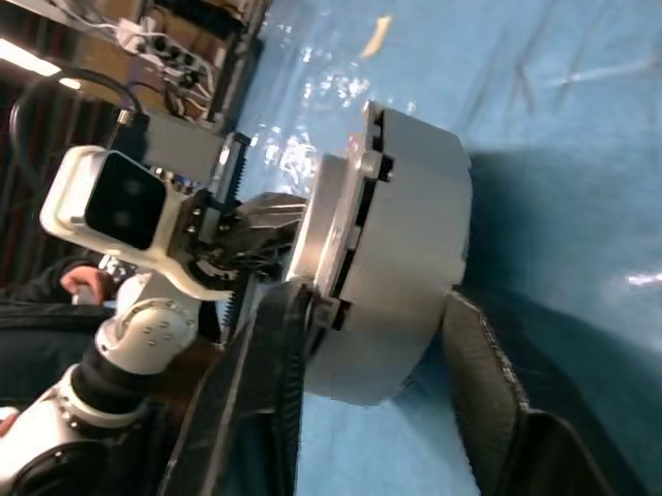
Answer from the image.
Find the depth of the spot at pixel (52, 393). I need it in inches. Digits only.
12.7
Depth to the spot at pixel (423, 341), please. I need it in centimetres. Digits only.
9.8
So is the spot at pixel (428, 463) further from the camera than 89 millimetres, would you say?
Yes
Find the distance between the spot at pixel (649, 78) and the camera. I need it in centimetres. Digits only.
10.0
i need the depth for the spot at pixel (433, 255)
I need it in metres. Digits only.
0.095
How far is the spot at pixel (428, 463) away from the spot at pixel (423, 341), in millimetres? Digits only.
56
